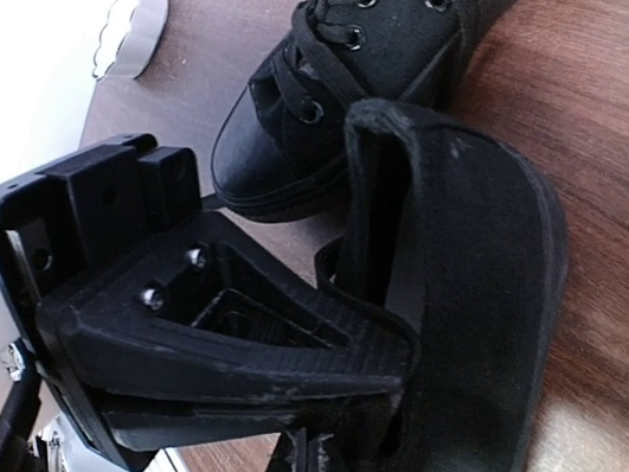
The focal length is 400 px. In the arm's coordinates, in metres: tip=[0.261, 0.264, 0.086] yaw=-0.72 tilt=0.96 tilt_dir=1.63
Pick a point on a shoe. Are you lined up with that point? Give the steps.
Shoe: pixel (396, 20)
Spot straight below the gripper: (441, 393)
Gap right in the image ≈ 0.020 m, ignoring height (the point only appears left of the landing spot because of the viewpoint)
Gap up in the image ≈ 0.128 m
Image right, in the arm's axes = (cos(yaw), sin(yaw)) = (cos(-0.72), sin(-0.72)) = (0.752, -0.659)
Image up, in the arm's axes = (-sin(yaw), cos(yaw)) = (0.659, 0.752)
Move = gap right × image right + gap up × image up = 0.020 × (0.752, -0.659) + 0.128 × (0.659, 0.752) = (0.099, 0.083) m
Target = tip + move = (0.261, 0.264) + (0.099, 0.083) = (0.360, 0.347) m
Length of the move = √(0.099² + 0.083²) = 0.129 m
Lined up (within 0.02 m)? 0.129 ≥ 0.02, so no
